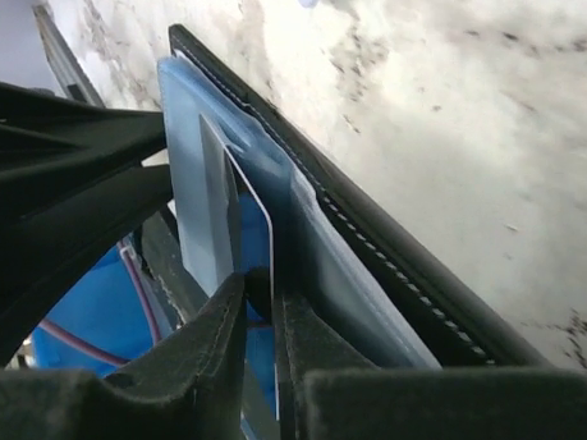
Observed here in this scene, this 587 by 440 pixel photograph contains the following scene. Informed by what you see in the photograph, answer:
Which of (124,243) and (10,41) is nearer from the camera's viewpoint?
(124,243)

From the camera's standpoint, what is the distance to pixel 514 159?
6.9cm

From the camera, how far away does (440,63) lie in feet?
0.245

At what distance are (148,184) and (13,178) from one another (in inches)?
2.33

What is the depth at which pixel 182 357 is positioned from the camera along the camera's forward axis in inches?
3.30

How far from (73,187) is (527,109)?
0.455 ft

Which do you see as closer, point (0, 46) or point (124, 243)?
point (124, 243)

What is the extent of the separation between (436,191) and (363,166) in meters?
0.020

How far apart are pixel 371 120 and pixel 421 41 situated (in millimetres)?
20

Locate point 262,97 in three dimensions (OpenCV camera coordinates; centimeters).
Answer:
(-0.8, -3.2, 13.0)

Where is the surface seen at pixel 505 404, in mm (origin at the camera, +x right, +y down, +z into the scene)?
(14, 12, 33)

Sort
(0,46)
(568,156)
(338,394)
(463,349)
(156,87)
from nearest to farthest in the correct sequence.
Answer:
(338,394), (568,156), (463,349), (156,87), (0,46)

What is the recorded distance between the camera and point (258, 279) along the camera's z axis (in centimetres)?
14.4

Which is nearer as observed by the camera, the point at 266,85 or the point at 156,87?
the point at 266,85

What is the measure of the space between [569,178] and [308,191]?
61 mm

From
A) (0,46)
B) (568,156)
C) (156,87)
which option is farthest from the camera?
(0,46)

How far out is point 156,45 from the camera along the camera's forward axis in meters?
0.200

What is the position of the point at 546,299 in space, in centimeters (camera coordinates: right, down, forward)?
(3.6, 1.1, 7.2)

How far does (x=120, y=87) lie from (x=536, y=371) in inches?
11.68

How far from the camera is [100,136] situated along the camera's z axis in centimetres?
17.4

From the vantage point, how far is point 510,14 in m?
0.062

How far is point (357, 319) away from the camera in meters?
0.111

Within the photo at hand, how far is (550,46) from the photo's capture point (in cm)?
5.9
